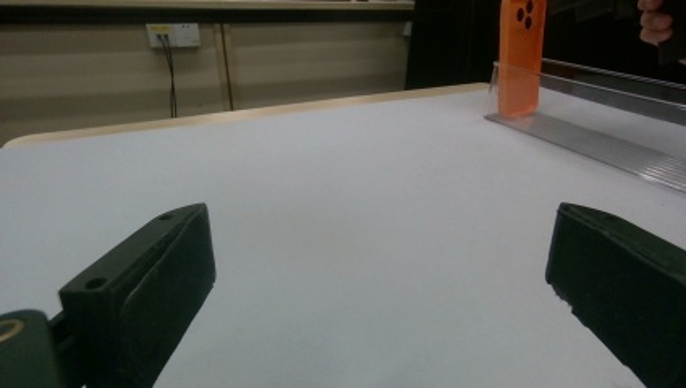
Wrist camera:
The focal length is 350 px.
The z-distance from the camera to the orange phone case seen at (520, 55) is 46 centimetres.
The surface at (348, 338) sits 18 centimetres from the camera.
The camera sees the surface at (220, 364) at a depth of 17 centimetres.
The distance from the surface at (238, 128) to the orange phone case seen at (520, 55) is 37 centimetres.
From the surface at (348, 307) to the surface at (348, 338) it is 2 centimetres.
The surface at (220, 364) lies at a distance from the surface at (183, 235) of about 12 centimetres.
